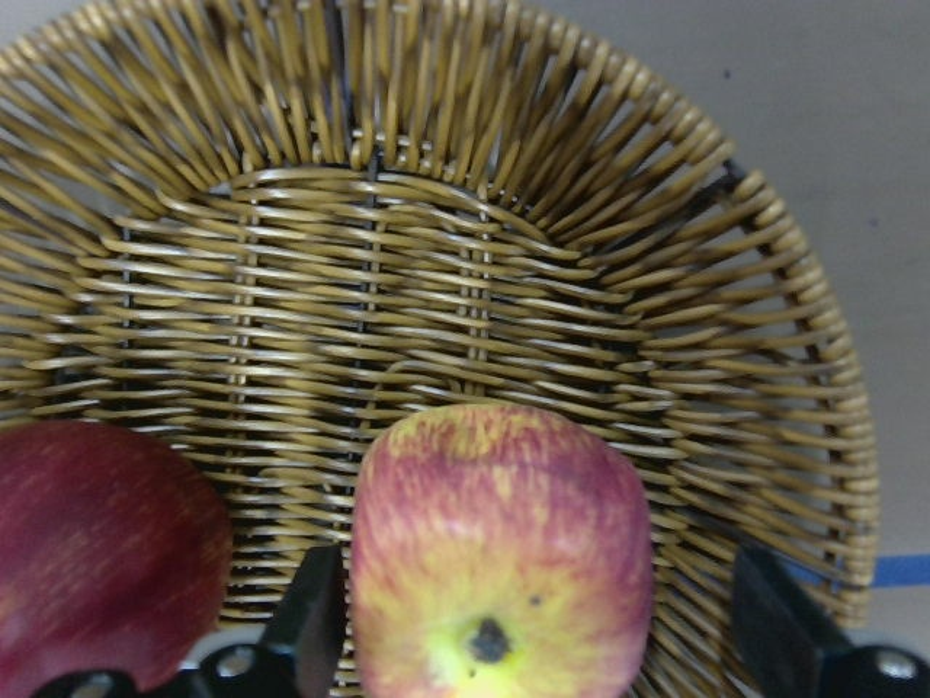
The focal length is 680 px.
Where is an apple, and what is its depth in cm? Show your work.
Location: (502, 570)
Edge pixels: (352, 550), (650, 550)
Size in pixels = 650 − 352 = 298 px
True size ≈ 5.9 cm
Depth = focal length × true size ÷ size in pixels = 680 × 5.9 ÷ 298 = 13.5 cm
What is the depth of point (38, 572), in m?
0.126
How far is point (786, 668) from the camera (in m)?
0.118
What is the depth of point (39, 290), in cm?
17.0
